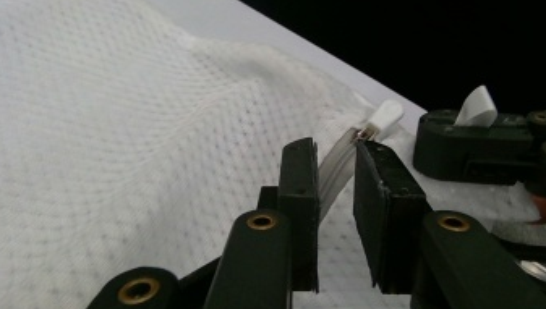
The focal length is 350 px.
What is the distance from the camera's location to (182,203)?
16.2cm

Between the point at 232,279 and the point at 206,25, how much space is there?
238 mm

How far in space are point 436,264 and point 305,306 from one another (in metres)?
0.092

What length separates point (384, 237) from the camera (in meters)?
0.078

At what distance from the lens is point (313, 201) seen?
7.8 centimetres

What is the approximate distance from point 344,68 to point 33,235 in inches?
8.84

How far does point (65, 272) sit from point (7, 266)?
19 mm

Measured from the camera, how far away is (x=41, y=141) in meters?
0.165

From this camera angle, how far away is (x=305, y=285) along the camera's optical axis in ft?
0.261

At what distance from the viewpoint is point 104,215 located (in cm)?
14.8

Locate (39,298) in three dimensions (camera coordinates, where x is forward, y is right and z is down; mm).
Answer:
(124, -79, 49)

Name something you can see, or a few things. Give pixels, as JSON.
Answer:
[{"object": "metal zipper slider", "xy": [362, 133]}]

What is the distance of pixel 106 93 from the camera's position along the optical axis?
19.2 centimetres

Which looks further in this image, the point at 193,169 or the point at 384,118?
the point at 193,169

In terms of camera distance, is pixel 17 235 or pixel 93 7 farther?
pixel 93 7

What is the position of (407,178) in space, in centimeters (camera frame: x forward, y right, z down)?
(8.2, 3.2, 0.6)

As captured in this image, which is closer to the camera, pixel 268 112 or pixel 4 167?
pixel 4 167

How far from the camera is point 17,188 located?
148 mm
